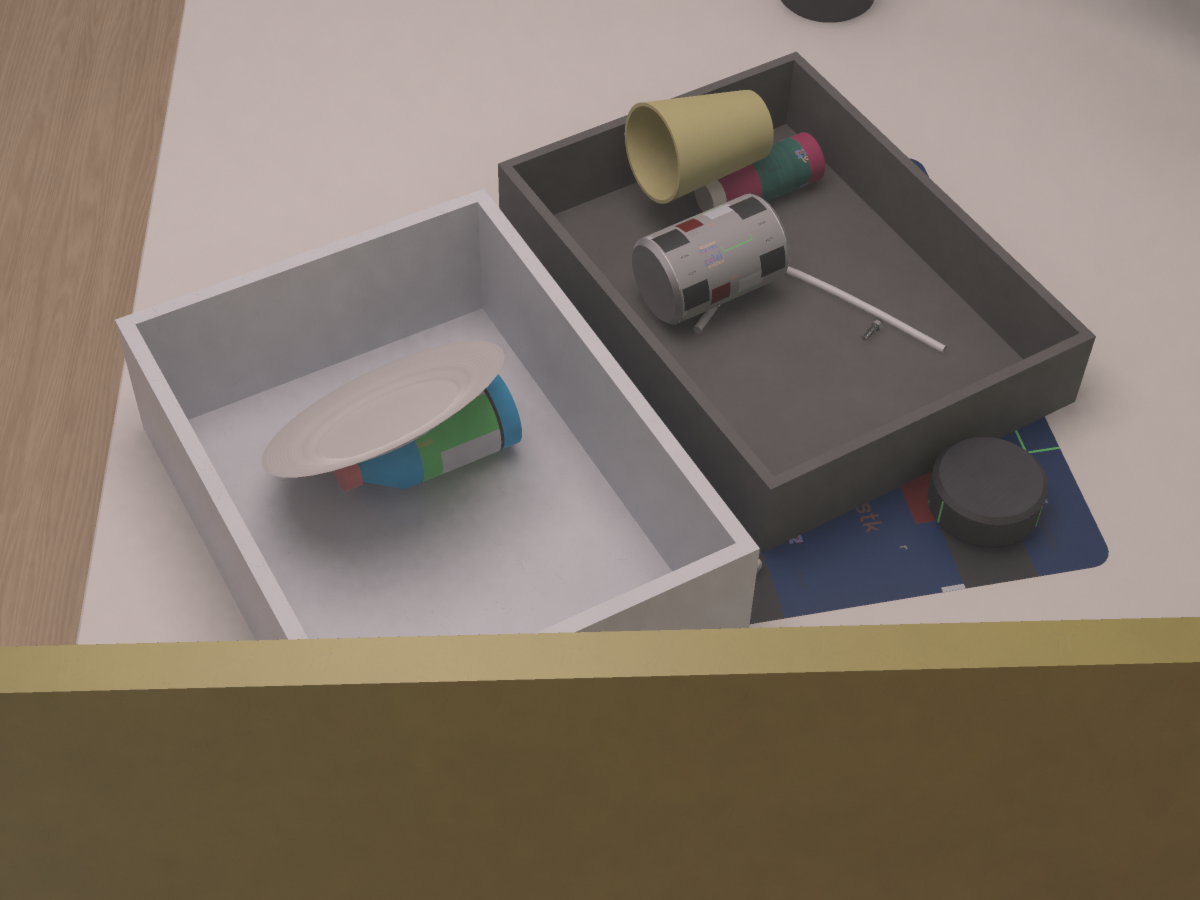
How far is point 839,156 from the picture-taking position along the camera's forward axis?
161.8 centimetres

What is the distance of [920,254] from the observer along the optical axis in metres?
1.565

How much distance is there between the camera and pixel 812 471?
4.336ft

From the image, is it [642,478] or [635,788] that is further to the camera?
[642,478]

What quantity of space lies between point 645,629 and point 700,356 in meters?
0.339

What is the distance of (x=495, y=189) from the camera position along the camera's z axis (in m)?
1.618

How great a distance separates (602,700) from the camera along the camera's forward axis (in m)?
0.680

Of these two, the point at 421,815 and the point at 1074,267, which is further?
the point at 1074,267

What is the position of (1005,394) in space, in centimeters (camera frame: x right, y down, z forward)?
(30.6, -4.2, 139.7)

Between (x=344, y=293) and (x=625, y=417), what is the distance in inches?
10.25

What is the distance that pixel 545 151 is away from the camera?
153.8cm

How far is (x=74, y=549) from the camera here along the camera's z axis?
7.097ft

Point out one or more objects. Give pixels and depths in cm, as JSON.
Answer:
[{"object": "plate", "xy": [383, 409], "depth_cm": 136.3}]

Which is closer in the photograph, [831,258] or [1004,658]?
[1004,658]

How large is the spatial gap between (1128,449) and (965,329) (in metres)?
0.167

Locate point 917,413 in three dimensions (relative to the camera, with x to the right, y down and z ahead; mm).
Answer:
(233, -27, 1357)

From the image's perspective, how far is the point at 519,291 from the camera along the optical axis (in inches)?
55.93

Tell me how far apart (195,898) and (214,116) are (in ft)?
3.388
